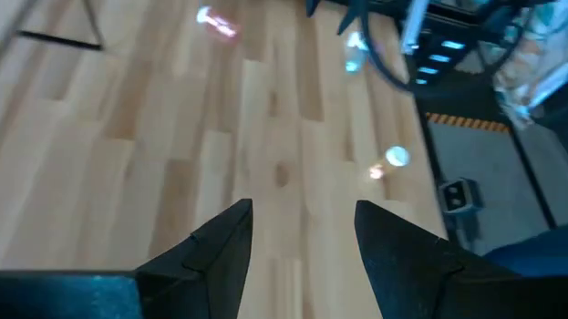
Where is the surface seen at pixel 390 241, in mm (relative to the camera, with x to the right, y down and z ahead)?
(29, 22, 79)

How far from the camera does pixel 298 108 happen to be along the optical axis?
1.518 ft

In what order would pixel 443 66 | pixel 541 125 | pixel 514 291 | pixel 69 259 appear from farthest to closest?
pixel 541 125
pixel 443 66
pixel 69 259
pixel 514 291

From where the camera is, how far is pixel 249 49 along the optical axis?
0.49 metres

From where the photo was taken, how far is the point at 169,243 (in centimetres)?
32.8

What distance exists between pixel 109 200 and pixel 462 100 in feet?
7.01

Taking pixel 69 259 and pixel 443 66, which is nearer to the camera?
pixel 69 259

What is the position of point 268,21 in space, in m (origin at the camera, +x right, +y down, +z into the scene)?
(-0.028, -0.249, 0.534)

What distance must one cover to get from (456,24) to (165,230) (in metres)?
0.72

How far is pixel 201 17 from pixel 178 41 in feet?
0.19

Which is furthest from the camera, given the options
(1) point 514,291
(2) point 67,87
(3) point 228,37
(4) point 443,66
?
(4) point 443,66

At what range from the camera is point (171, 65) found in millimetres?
436

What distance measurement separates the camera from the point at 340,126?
1.538 feet

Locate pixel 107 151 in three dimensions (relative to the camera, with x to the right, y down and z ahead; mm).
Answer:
(-215, -9, 356)

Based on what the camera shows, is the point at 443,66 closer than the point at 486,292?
No

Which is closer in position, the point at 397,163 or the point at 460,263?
the point at 460,263

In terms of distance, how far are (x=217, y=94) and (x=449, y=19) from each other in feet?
1.85

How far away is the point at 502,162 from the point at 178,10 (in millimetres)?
2013

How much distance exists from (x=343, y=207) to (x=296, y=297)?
134 millimetres

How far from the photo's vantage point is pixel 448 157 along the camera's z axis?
5.542 feet

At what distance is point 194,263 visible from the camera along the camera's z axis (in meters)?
0.06

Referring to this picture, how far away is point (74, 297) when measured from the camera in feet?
0.11

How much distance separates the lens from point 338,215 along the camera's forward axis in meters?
0.40
